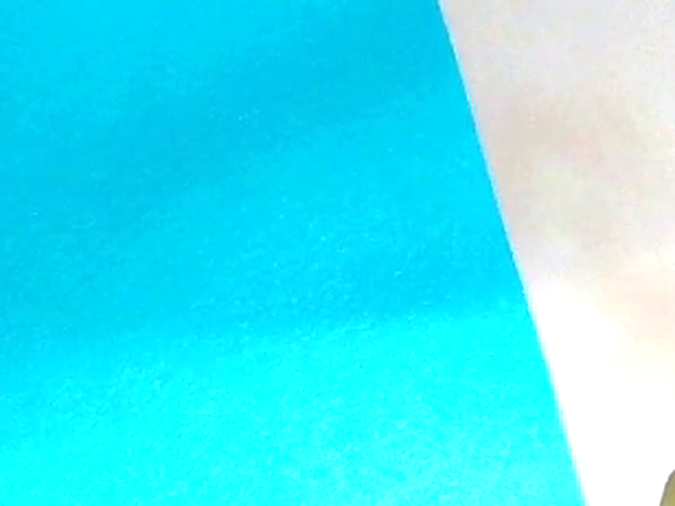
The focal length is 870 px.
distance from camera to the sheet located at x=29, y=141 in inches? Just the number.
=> 3.3
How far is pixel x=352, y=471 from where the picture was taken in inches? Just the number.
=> 4.4
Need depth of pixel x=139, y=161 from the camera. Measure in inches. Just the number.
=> 3.5
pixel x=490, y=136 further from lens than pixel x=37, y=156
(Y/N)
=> Y.
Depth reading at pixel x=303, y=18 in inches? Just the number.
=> 3.6
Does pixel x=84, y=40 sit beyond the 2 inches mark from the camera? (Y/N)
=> Y.
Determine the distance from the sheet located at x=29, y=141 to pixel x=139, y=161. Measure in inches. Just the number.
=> 0.4
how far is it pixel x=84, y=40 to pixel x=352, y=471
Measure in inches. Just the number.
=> 2.5
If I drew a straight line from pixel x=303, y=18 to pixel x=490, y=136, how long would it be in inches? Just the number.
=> 1.2
